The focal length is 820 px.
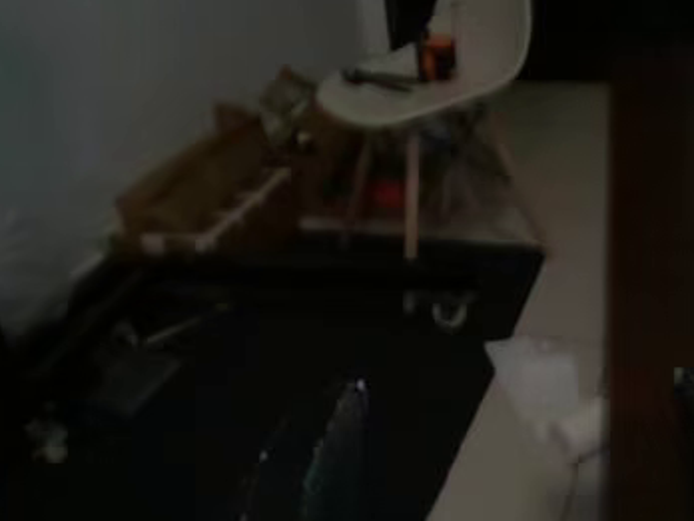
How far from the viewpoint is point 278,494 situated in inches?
3.20

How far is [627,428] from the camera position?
1.013ft

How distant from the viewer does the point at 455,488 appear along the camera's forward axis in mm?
1140

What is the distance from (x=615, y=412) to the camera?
1.046ft
